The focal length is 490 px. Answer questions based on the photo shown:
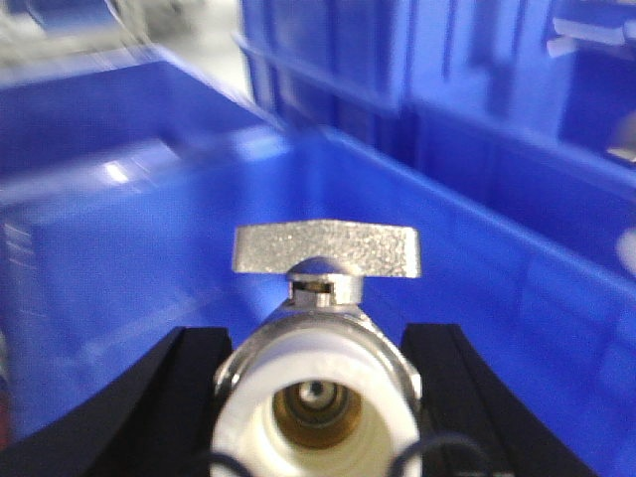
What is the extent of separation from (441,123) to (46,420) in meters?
0.46

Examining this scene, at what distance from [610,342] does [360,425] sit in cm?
27.9

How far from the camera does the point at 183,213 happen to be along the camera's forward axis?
1.606ft

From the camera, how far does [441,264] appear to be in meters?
0.42

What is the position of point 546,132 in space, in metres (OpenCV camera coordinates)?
(0.355, -0.125, 0.738)

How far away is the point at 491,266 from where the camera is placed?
1.236 feet

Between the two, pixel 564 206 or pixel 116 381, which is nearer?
pixel 116 381

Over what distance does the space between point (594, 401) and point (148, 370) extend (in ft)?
1.13

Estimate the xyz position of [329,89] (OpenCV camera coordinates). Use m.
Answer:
(0.030, -0.174, 0.675)

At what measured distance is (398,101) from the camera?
590mm

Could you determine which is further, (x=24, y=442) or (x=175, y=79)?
(x=175, y=79)

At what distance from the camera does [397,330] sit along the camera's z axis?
47.6cm

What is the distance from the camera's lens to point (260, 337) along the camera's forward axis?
102mm

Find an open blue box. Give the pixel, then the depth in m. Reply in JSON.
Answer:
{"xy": [150, 248], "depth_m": 0.483}

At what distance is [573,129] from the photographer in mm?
769

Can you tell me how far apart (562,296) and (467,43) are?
15.95 inches

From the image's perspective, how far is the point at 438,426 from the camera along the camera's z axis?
0.267ft

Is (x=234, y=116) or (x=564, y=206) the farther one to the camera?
(x=234, y=116)
